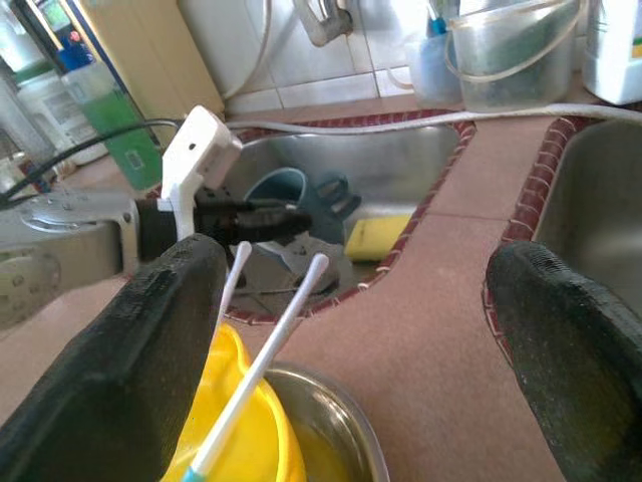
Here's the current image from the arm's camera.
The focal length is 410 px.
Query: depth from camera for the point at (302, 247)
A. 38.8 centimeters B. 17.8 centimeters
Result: A
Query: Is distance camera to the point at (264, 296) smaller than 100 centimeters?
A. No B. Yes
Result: B
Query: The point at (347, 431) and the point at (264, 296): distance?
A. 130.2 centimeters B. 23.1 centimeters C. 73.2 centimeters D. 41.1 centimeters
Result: D
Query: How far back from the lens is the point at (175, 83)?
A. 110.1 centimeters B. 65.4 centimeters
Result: B
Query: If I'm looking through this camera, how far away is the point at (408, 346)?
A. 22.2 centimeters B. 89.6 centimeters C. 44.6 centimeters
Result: A
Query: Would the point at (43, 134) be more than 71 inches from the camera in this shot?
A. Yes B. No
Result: B
